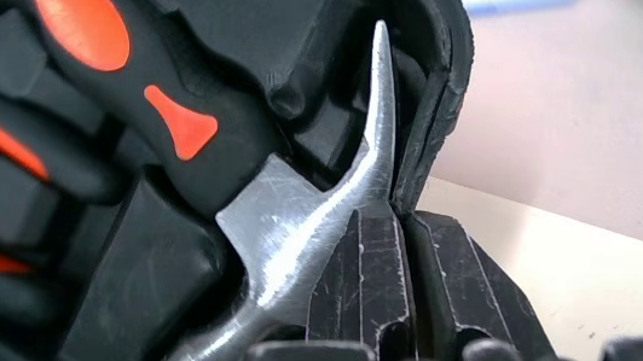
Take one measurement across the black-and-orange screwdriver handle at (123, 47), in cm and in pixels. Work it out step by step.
True span ≈ 2.8 cm
Edge pixels: (82, 89), (152, 20)
Span in the image = √((152 - 82)² + (89 - 20)²) = 98 px
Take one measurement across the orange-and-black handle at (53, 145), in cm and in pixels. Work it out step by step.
True span ≈ 1.8 cm
Edge pixels: (33, 176), (66, 126)
Span in the image = √((66 - 33)² + (176 - 126)²) = 60 px
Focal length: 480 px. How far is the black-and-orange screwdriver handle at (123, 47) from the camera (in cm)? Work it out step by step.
Distance from the camera = focal length × true span / span in the image = 480 × 2.8 / 98 = 13.7 cm
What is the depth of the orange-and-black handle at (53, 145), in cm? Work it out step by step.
Distance from the camera = focal length × true span / span in the image = 480 × 1.8 / 60 = 14.4 cm
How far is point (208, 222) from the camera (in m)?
0.127
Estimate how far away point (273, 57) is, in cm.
12.7
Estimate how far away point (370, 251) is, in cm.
8.3
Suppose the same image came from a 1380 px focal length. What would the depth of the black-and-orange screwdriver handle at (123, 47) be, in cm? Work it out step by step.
Distance from the camera = focal length × true span / span in the image = 1380 × 2.8 / 98 = 39.4 cm
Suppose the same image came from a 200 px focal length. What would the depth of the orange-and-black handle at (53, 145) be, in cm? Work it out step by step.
Distance from the camera = focal length × true span / span in the image = 200 × 1.8 / 60 = 6.0 cm
